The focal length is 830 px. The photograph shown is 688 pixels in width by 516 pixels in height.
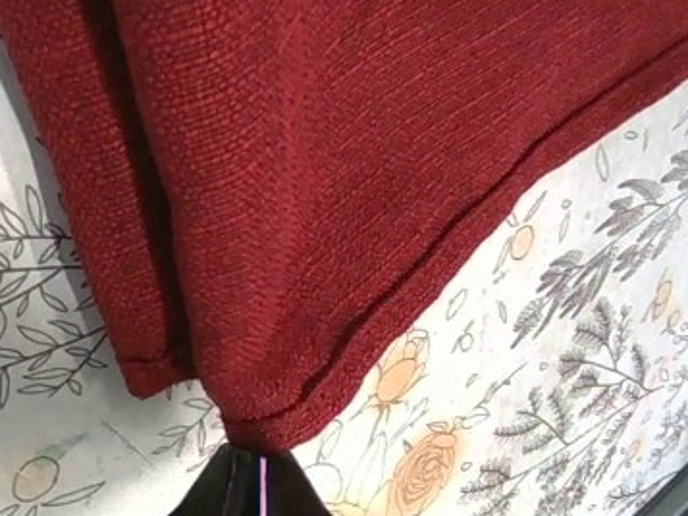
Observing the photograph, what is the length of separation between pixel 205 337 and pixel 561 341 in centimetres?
14.3

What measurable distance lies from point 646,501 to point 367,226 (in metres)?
0.26

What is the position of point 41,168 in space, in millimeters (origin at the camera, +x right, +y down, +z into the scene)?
(-43, -13, 115)

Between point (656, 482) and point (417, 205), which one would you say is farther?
point (656, 482)

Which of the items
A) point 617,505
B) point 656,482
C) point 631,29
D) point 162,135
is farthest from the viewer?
point 656,482

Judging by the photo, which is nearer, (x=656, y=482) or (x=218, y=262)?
(x=218, y=262)

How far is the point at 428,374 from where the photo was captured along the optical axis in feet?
0.67

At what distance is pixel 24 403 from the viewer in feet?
0.41

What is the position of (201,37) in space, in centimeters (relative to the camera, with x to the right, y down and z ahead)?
(-1.9, -2.9, 11.2)

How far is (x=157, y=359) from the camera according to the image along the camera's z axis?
0.435 feet

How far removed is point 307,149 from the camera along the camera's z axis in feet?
0.47

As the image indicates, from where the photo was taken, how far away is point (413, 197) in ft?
0.55

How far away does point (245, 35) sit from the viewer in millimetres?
116

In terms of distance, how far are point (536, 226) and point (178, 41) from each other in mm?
127

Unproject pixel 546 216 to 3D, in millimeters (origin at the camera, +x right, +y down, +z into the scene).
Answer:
(50, -10, 218)

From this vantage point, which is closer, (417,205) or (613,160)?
(417,205)

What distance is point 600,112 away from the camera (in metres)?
0.21

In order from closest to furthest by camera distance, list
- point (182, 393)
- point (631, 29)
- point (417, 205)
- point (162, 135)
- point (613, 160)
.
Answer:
point (162, 135), point (182, 393), point (417, 205), point (631, 29), point (613, 160)

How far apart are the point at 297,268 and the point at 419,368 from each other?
62 millimetres

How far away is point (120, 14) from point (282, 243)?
45 mm

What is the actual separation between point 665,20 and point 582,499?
17.1 cm

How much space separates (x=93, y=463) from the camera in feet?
0.45

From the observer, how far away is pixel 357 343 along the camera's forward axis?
16.5cm
